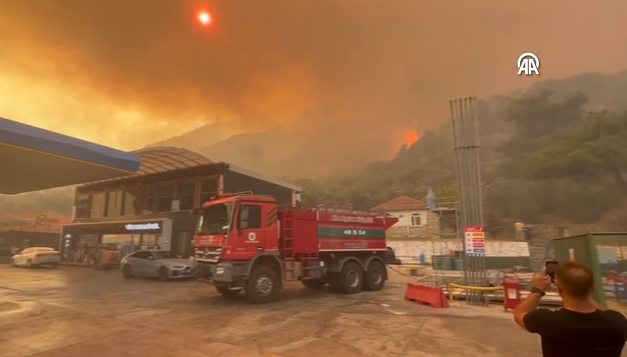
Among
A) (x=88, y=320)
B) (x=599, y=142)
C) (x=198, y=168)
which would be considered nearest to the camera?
(x=88, y=320)

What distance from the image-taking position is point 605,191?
49875 mm

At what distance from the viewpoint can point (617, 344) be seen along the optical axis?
6.75 ft

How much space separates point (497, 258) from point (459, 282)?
53.4 feet

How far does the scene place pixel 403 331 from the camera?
752 cm

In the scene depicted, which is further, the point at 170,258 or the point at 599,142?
the point at 599,142

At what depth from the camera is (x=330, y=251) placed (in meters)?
12.4

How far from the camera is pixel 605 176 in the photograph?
49.3 metres

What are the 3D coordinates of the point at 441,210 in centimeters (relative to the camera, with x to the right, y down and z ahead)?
(672, 168, 1934)

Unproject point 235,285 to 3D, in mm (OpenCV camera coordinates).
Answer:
(-2158, 2938, 10203)

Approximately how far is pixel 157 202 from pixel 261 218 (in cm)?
1889

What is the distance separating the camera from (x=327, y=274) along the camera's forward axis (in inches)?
510

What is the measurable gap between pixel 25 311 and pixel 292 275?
23.3 feet

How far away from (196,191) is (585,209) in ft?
177

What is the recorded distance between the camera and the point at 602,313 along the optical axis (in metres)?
2.13

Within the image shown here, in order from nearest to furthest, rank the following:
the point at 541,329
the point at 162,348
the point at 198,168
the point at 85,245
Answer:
the point at 541,329 < the point at 162,348 < the point at 198,168 < the point at 85,245

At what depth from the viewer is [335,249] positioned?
12.6 meters

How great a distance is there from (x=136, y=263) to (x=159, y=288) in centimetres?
460

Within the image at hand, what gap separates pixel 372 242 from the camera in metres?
13.9

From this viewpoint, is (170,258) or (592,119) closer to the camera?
(170,258)

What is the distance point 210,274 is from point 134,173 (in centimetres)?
1028

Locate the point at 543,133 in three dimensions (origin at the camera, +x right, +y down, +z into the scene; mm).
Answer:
(43839, -8628, 70500)

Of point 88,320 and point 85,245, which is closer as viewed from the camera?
point 88,320
